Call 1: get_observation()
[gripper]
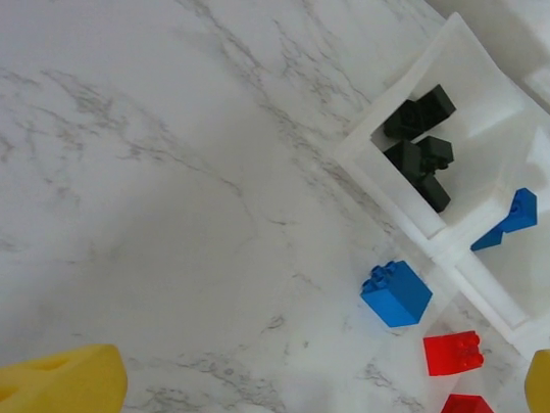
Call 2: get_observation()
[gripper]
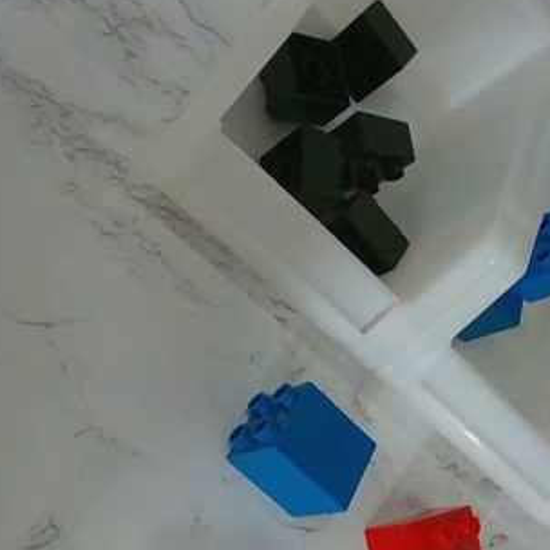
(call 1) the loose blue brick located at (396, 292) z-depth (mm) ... 293
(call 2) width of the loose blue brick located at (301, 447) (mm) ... 52
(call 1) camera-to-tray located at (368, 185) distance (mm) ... 306
